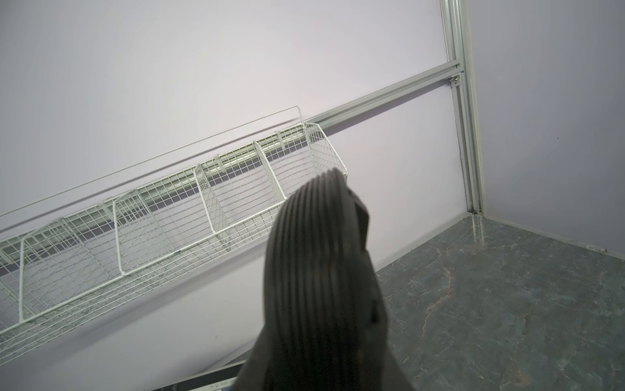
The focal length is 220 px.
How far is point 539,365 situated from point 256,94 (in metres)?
0.609

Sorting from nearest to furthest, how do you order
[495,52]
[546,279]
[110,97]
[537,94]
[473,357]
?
[473,357], [110,97], [546,279], [537,94], [495,52]

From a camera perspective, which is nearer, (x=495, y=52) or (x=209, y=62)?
(x=209, y=62)

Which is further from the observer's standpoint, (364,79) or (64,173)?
(364,79)

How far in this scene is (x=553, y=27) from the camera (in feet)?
1.347

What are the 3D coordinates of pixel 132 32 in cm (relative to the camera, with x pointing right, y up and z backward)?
(-30.1, 24.8, -36.1)

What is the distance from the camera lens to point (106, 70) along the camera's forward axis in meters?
0.360

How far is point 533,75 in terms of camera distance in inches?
18.16

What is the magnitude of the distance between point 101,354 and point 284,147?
1.817 feet

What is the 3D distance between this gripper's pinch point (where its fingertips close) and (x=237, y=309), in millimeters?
513

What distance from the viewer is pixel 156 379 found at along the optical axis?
0.494 meters

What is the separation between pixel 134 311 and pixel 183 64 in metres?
0.475

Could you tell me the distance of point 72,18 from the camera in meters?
0.336

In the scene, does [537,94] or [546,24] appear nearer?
[546,24]

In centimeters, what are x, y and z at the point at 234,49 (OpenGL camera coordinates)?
(-15.3, 25.3, -41.4)

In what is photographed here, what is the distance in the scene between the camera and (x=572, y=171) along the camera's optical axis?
0.459 metres

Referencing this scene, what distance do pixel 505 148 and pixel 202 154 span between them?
71.7 cm

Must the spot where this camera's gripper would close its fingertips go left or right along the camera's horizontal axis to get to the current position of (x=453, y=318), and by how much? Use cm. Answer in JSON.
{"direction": "right", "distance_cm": 25.3}

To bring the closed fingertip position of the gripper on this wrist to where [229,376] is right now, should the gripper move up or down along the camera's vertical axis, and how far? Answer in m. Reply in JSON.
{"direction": "down", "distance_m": 0.150}

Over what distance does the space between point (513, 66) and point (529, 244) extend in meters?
0.370

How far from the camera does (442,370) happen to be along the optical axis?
1.113 ft

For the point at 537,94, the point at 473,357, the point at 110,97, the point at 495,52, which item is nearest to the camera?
the point at 473,357

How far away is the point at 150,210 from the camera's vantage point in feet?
1.369

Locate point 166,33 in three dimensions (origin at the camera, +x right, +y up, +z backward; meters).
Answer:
(-0.255, 0.255, -0.376)

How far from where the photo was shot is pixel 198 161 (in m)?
0.419

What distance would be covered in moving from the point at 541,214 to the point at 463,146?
0.236 metres

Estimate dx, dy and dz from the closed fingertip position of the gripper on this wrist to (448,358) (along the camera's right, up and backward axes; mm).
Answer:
(213, -197, -255)
